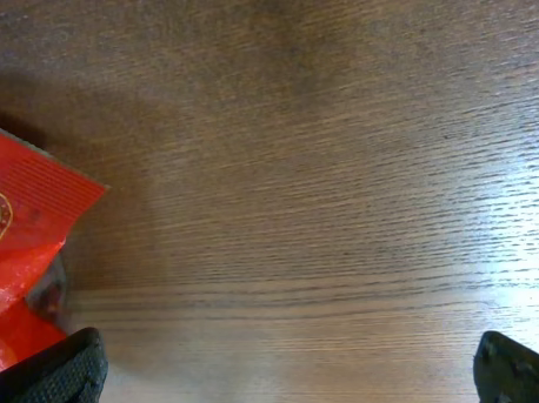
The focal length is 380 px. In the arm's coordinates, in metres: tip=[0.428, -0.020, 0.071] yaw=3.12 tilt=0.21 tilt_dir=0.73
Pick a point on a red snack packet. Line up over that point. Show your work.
Red snack packet: at (2, 203)
Where the gripper would land: (318, 193)
Error right in the picture ≈ -0.124 m
Error up in the picture ≈ 0.000 m
Picture right, in the arm's axes = (cos(yaw), sin(yaw)) = (cos(3.12), sin(3.12)) = (-1.000, 0.022)
Picture up, in the arm's axes = (-sin(yaw), cos(yaw)) = (-0.022, -1.000)
Move = error right × picture right + error up × picture up = -0.124 × (-1.000, 0.022) + 0.000 × (-0.022, -1.000) = (0.124, -0.003) m
New position = tip + move = (0.428, -0.020) + (0.124, -0.003) = (0.552, -0.023) m
Distance to move = √(0.124² + (-0.003)²) = 0.124 m
Lined up before moving (within 0.02 m)? 0.124 ≥ 0.02, so no
